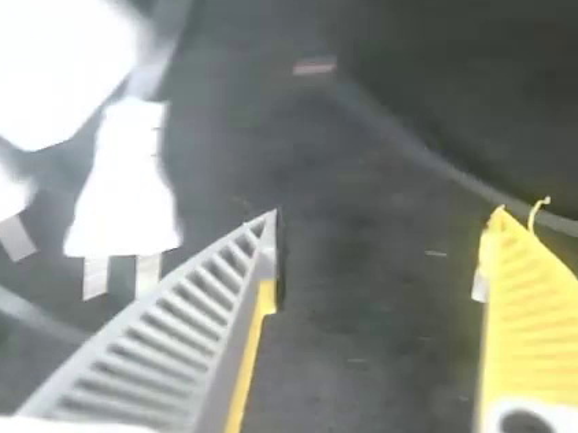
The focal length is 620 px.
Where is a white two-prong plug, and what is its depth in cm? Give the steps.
Pixel: (125, 199)
Endpoints: (77, 199), (171, 194)
Span in pixels = sqrt((171 - 77)**2 + (199 - 194)**2) = 94 px
Real span ~ 2.4 cm
Distance from the camera = focal length * real span / span in pixels = 620 * 2.4 / 94 = 15.8 cm
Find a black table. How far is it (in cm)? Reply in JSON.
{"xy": [537, 25], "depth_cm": 14.5}
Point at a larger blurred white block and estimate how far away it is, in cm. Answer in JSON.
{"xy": [18, 11], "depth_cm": 13.9}
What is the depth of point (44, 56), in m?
0.14
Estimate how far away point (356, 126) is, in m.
0.15
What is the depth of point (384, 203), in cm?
16.6
